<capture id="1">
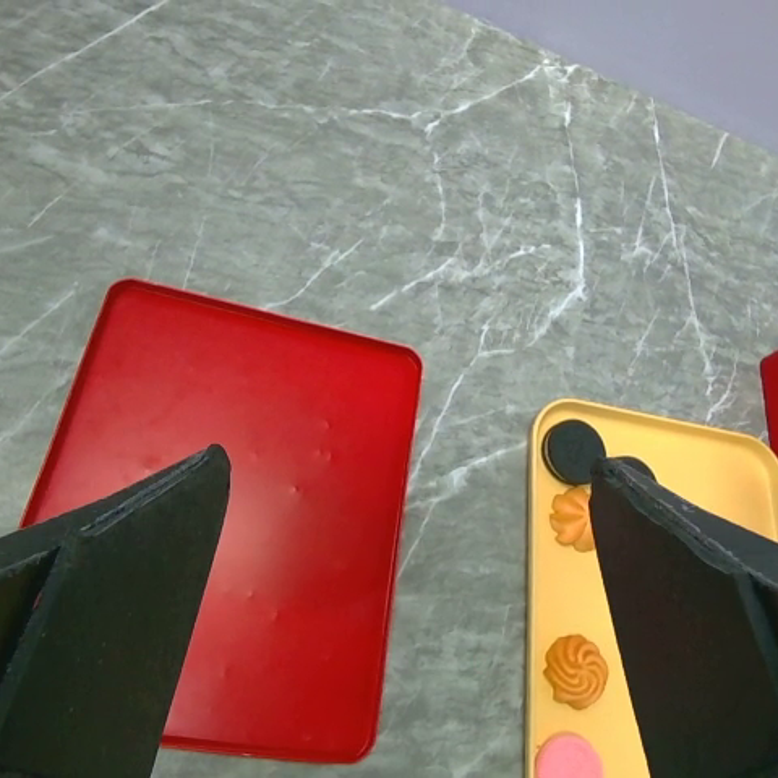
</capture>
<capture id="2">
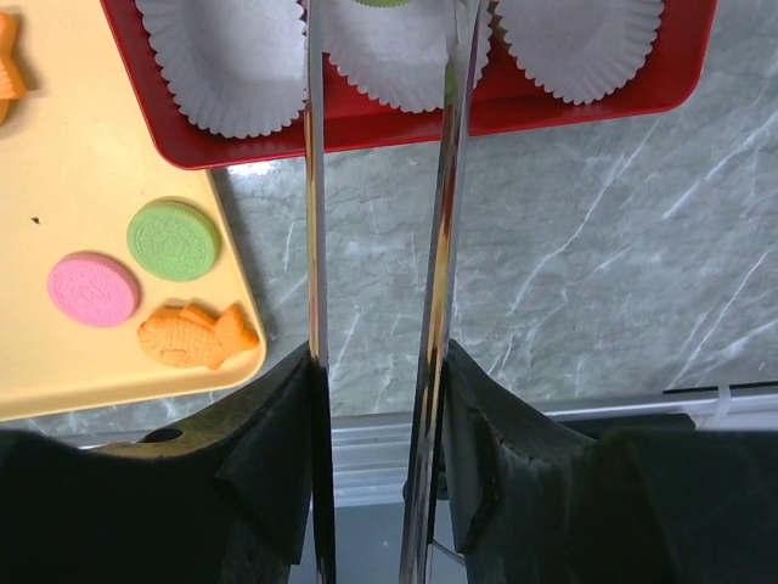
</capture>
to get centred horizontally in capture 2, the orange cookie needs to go right.
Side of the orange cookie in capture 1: right.
